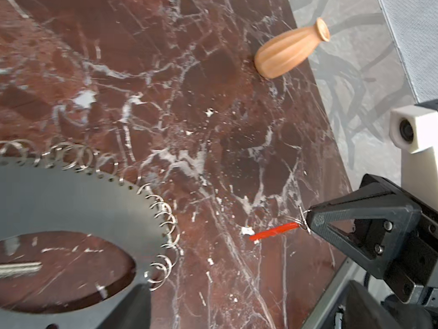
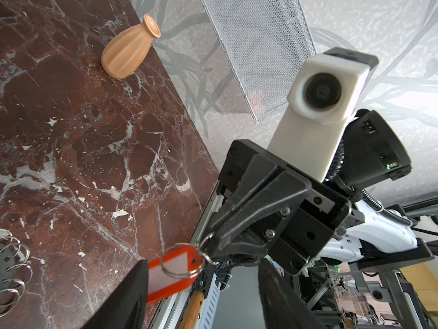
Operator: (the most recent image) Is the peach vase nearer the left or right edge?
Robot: left
